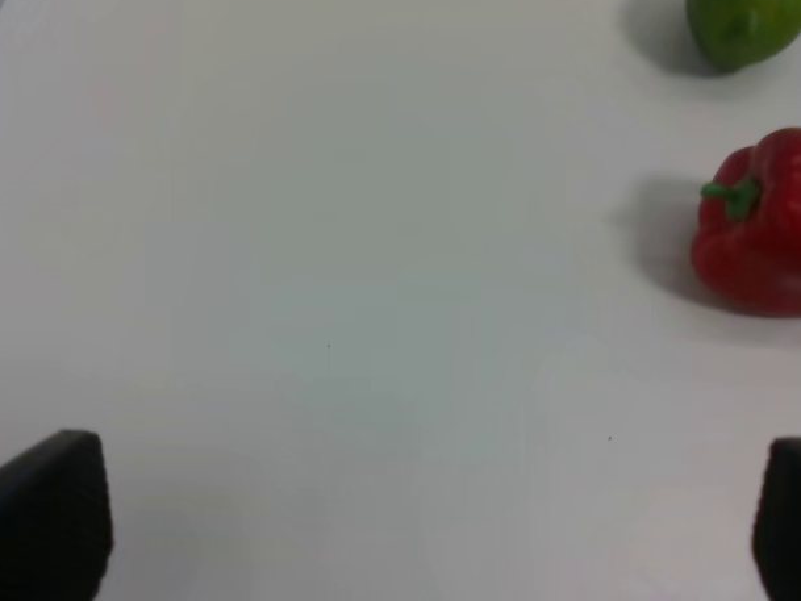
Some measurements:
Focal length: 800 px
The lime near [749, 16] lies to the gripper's right.
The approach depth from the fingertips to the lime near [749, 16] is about 0.34 m.
